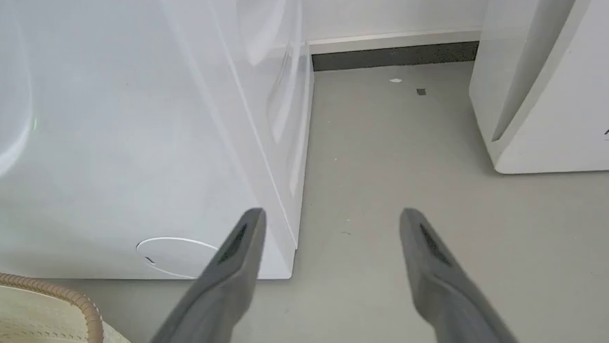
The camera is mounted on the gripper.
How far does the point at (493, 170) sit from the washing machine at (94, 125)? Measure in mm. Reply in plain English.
Straight-line distance, the washing machine at (94, 125) to the point at (493, 170): 527 mm.
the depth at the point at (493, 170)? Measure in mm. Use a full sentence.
The z-distance from the camera to the point at (493, 170) is 526 mm.
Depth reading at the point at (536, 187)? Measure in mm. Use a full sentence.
The estimated depth of the point at (536, 187) from the camera is 492 mm.
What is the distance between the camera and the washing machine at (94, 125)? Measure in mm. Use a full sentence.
The depth of the washing machine at (94, 125) is 245 mm.
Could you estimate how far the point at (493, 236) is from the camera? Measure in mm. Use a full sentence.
The z-distance from the camera to the point at (493, 236) is 455 mm.
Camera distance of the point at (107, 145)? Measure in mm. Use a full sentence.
Seen from the camera, the point at (107, 145) lies at a depth of 261 mm.
